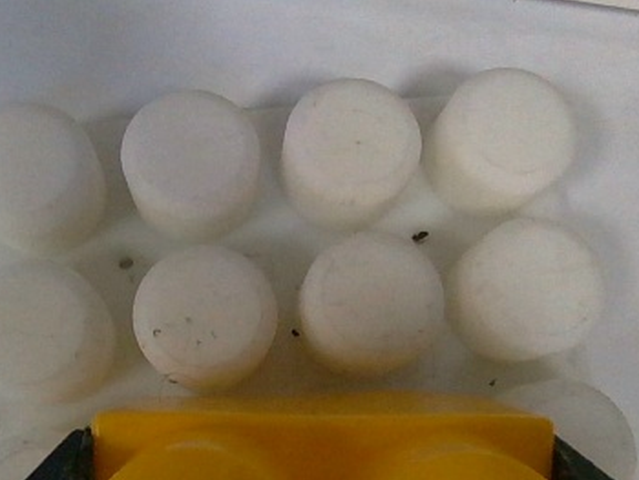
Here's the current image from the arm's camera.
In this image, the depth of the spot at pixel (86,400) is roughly 13.2 cm.
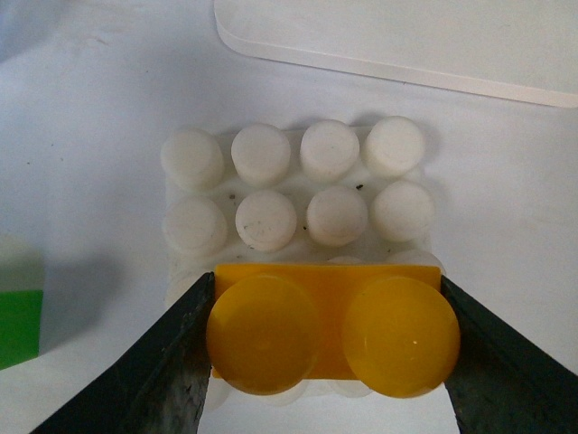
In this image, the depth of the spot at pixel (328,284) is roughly 9.3 cm.
